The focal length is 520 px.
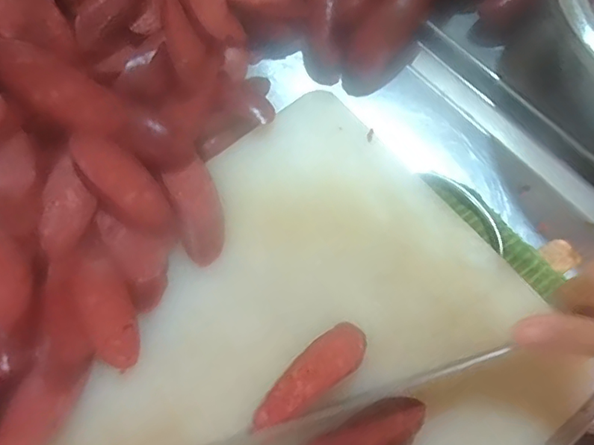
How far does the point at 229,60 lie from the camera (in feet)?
1.39

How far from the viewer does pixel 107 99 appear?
14.47 inches

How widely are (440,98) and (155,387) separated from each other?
0.31 meters

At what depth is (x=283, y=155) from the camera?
0.40 meters

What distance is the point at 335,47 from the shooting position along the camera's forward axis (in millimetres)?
443

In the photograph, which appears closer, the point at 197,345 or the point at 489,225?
the point at 197,345

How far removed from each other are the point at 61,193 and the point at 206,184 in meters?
0.10

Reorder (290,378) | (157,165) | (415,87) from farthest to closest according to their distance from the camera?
(415,87) → (157,165) → (290,378)

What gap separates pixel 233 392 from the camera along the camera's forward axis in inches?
13.15

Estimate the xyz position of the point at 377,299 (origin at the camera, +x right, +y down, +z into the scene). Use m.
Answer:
(0.056, 0.053, 0.358)

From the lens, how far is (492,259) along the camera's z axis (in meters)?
0.36

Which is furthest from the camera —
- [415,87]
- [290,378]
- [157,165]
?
[415,87]

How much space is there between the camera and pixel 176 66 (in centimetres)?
39.8

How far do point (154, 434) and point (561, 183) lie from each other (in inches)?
13.58

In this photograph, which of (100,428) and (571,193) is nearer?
(100,428)

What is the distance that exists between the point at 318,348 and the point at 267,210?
0.11 meters

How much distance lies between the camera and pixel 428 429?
1.045ft

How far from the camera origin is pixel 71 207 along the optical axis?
345mm

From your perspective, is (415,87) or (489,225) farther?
(415,87)

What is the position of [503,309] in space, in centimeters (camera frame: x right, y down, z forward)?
(13.8, 5.8, 34.8)

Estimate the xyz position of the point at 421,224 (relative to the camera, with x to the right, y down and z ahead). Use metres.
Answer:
(0.090, 0.001, 0.377)

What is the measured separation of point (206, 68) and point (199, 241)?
139 mm
